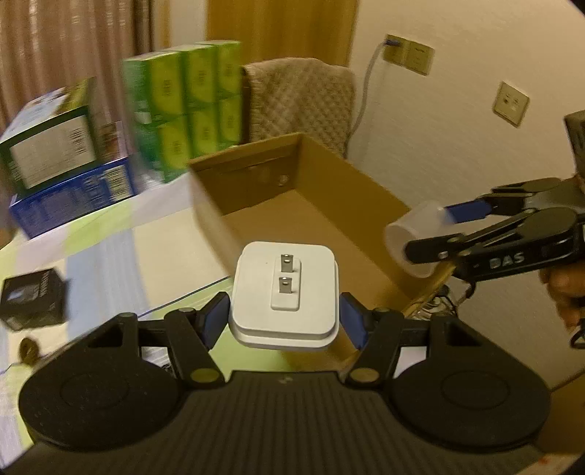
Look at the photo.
How wide is the white plug adapter where the fingers would close on it in inches? -> 2.2 in
nearer the camera? the white plug adapter or the cardboard box located at <285, 188> -> The white plug adapter
